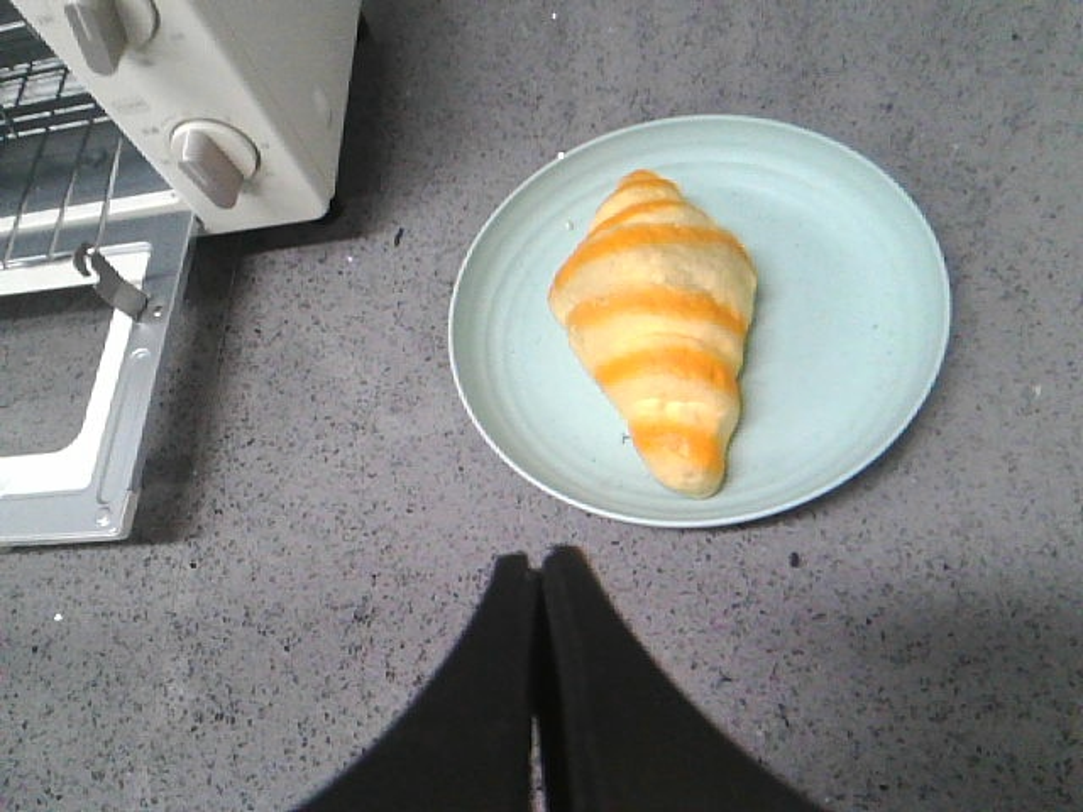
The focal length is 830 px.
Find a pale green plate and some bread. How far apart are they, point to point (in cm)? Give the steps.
Pale green plate: pixel (848, 339), depth ~ 34.0 cm
Bread: pixel (652, 296), depth ~ 31.8 cm
Gap in the image plane ~ 8.4 cm
Depth gap = 34.0 - 31.8 = 2.2 cm
Distance = sqrt(gap in the image plane**2 + depth gap**2) = sqrt(8.4**2 + 2.2**2) = 8.7 cm
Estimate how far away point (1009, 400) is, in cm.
31.7
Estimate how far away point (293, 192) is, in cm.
38.8
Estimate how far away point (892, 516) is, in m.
0.305
